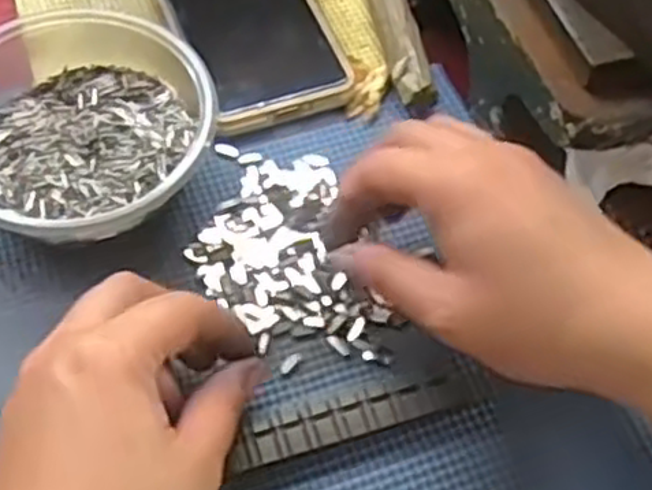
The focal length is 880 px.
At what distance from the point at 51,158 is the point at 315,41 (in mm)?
142

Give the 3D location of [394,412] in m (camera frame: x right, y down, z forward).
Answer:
(0.025, 0.063, 0.334)

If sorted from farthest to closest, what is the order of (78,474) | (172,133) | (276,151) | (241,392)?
1. (276,151)
2. (172,133)
3. (241,392)
4. (78,474)

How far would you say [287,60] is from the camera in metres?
0.424

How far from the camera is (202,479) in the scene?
27.6 cm

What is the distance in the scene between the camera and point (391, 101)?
42.3 cm

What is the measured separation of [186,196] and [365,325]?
100mm

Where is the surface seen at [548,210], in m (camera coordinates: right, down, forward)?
(0.070, -0.011, 0.281)

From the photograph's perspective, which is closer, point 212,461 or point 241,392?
point 212,461

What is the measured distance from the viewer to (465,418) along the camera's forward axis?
1.104ft

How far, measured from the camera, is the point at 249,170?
15.66 inches

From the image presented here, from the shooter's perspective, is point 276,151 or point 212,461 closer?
point 212,461

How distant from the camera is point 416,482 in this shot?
328 mm

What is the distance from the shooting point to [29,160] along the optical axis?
370 millimetres

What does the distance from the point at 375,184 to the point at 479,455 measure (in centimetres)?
10.9

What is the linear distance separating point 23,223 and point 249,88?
0.430 feet

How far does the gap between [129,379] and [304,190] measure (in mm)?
150

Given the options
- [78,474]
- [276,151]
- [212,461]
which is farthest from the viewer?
[276,151]

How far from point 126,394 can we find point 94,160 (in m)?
0.138

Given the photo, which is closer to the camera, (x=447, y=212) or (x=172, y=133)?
(x=447, y=212)

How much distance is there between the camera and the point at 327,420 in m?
0.329

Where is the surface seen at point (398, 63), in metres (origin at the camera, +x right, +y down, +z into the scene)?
(0.034, -0.085, 0.413)

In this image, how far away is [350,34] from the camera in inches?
17.82
